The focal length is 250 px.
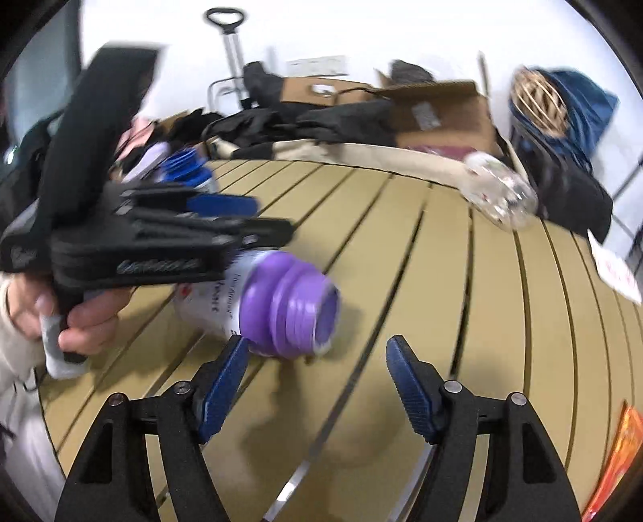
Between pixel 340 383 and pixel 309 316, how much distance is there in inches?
2.13

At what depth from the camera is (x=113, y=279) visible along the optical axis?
71 mm

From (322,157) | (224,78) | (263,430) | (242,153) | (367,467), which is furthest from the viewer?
(224,78)

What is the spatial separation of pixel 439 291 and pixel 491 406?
0.405 ft

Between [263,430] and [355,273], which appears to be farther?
[355,273]

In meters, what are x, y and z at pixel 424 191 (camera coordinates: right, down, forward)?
(0.141, -0.106, 0.287)

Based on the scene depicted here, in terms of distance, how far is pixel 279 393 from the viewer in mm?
138

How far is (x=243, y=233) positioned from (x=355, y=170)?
272 mm

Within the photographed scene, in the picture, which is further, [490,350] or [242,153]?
[242,153]

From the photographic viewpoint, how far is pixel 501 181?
7.76 inches

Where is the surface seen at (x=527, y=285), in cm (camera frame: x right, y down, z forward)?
(19.2, 1.1, 16.3)

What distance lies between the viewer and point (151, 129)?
3.400 feet

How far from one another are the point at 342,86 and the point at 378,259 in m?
0.430

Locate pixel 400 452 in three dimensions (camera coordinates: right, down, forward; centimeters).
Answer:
(4.6, 9.8, 10.3)

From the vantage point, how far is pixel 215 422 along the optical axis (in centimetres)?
6.8

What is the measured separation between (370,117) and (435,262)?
274 mm

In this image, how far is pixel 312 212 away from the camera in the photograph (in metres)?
0.276

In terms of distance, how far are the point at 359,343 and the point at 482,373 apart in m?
0.088

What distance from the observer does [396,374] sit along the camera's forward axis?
0.325ft

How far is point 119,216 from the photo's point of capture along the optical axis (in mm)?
87

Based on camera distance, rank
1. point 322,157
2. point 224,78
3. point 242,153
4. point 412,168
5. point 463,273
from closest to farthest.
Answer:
point 463,273 < point 412,168 < point 322,157 < point 242,153 < point 224,78

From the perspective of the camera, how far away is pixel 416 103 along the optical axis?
1.260 ft

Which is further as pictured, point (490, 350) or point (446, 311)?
point (446, 311)
